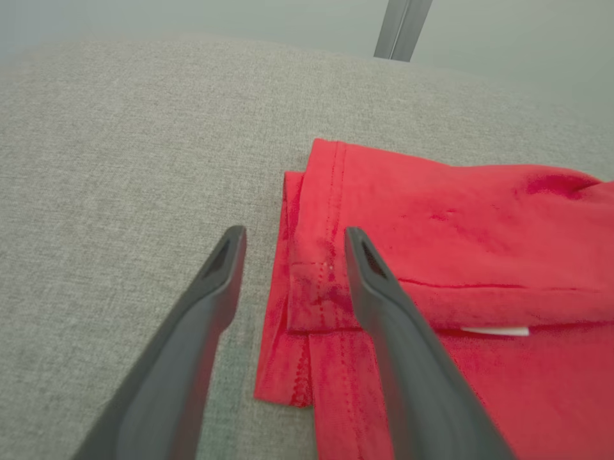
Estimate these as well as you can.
Input: Can you tell how far the point at (426, 377) is from the camera?
(1) 0.13 m
(2) 0.06 m
Output: (2)
Input: Check whether the distance from the camera to the point at (269, 199) exceeds 0.082 m.
(1) No
(2) Yes
Output: (2)
Input: What's farther from the viewpoint: the point at (159, 178) or the point at (11, 370)?
(1) the point at (11, 370)
(2) the point at (159, 178)
Output: (2)
